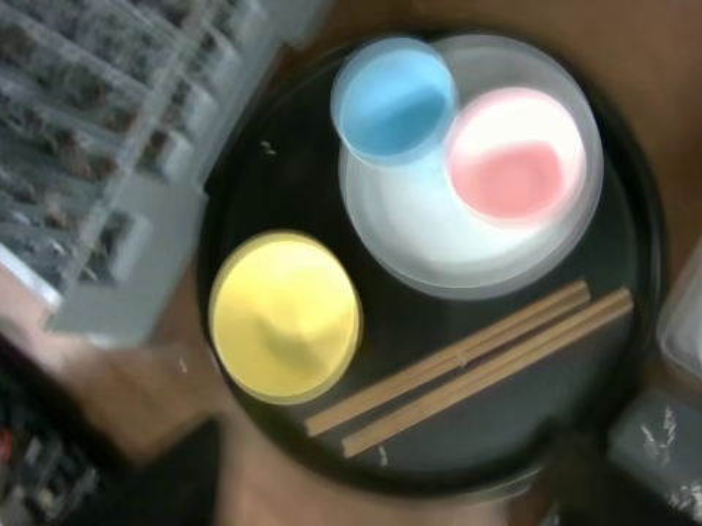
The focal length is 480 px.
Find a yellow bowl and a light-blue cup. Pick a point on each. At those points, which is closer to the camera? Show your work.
Yellow bowl: pixel (284, 297), depth ≈ 39.5 cm
Light-blue cup: pixel (394, 97), depth ≈ 31.8 cm
Depths: 31.8 < 39.5
Closer to the camera: light-blue cup
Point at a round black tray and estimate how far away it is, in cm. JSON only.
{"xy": [468, 452], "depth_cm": 35.0}
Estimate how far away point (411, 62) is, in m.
0.302
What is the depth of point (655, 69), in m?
0.338
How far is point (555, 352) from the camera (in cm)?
33.7
